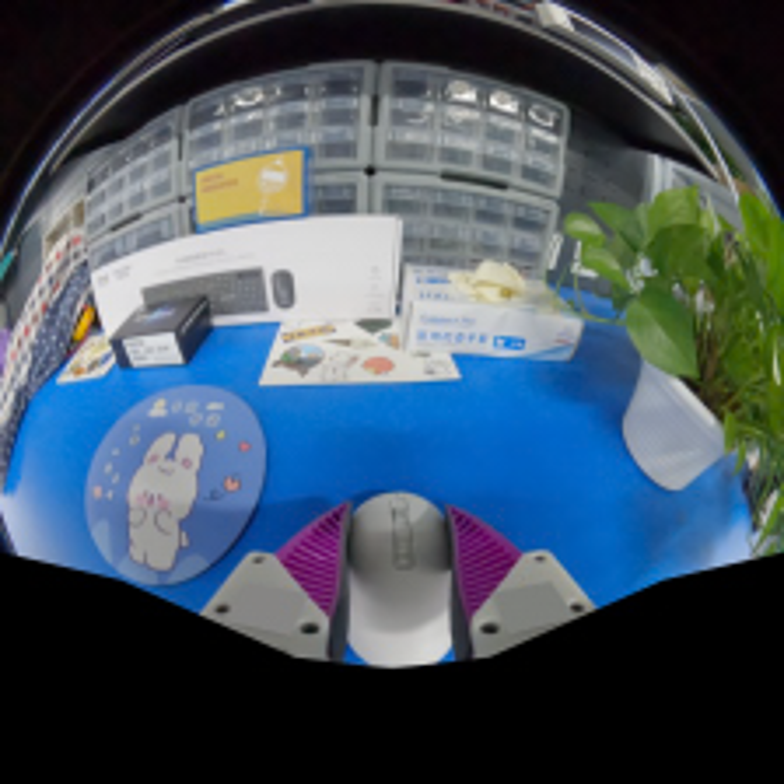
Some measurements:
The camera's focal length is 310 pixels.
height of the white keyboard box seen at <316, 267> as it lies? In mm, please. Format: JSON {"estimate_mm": 131}
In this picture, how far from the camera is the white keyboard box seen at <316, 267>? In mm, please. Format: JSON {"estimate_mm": 343}
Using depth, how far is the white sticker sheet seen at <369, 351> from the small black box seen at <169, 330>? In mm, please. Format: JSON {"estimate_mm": 243}
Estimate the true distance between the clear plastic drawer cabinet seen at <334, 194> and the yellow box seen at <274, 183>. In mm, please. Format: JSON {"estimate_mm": 91}
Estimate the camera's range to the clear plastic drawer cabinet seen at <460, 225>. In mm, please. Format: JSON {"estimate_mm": 382}
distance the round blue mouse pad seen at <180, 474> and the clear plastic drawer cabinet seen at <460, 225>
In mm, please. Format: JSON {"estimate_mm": 446}
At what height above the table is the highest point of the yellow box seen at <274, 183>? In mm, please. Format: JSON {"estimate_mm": 223}
